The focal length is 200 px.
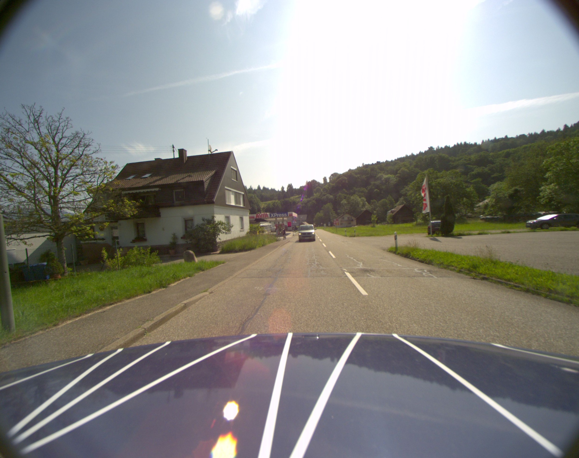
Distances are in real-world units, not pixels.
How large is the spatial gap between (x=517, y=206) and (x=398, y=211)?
3814 centimetres

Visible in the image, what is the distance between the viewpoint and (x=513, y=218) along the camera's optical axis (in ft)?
120

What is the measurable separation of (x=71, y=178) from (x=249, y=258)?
34.1 ft

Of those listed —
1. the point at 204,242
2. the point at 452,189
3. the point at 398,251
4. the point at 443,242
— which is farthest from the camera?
the point at 452,189

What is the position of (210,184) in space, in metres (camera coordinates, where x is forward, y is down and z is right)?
(19.21, -4.37, -7.57)

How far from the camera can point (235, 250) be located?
54.4 ft

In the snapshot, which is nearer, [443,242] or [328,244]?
[443,242]

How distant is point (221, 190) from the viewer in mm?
19113

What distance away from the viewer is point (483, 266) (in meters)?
6.52

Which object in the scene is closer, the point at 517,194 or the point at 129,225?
the point at 129,225

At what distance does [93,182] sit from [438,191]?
69.7m

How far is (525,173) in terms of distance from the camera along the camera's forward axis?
127 ft

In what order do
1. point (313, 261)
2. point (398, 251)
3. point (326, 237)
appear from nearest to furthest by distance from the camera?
point (313, 261)
point (398, 251)
point (326, 237)

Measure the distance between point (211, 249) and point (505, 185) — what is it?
5943cm

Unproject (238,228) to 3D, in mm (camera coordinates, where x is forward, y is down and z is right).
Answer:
(23260, -312, -5994)

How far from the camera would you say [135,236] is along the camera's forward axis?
19565 millimetres

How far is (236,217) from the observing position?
2290cm

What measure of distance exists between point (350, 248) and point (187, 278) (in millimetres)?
11656

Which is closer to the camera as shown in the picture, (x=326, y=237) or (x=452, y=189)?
(x=326, y=237)

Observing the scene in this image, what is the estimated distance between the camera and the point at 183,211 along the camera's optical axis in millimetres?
18659

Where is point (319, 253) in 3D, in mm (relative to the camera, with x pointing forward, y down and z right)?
(13357, 1423, 1922)

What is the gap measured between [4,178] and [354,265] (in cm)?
1473

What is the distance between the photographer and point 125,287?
6.18 meters
